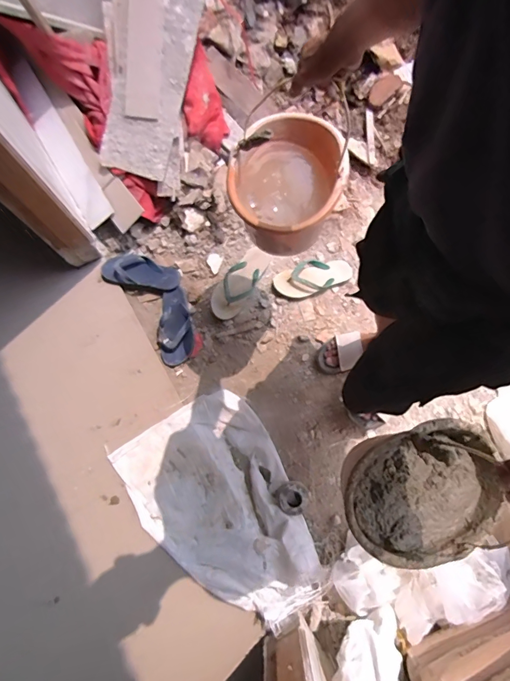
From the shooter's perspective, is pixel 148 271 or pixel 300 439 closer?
pixel 300 439

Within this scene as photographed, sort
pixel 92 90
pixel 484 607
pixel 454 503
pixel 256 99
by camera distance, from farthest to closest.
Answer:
pixel 256 99, pixel 92 90, pixel 484 607, pixel 454 503

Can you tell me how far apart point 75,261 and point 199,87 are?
2.287ft

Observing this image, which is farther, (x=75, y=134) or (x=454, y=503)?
(x=75, y=134)

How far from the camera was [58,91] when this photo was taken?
4.100 feet

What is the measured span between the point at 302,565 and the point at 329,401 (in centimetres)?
44.1

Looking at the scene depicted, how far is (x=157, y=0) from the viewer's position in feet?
3.676

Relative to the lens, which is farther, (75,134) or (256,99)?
(256,99)

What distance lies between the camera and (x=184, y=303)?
1279mm

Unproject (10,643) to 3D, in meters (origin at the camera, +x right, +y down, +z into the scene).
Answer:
(-0.623, 0.772, 1.006)

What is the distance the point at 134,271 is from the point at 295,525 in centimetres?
91.0

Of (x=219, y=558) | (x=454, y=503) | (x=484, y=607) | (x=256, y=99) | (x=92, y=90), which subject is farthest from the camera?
(x=256, y=99)

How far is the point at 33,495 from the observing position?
1.106 m

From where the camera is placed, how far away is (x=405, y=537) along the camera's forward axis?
0.670 metres

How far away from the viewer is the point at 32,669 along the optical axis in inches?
40.45

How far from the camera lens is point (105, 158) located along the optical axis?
1227 mm

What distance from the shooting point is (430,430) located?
27.72 inches

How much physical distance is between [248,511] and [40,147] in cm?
128.9

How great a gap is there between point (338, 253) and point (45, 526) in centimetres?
121.1

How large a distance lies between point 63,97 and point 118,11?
0.306 metres

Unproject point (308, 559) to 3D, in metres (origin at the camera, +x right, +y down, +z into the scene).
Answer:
(0.139, 0.567, 1.022)

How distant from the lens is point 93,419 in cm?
118.4

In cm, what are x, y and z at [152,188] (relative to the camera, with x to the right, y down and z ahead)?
(-33.2, -49.4, 128.3)
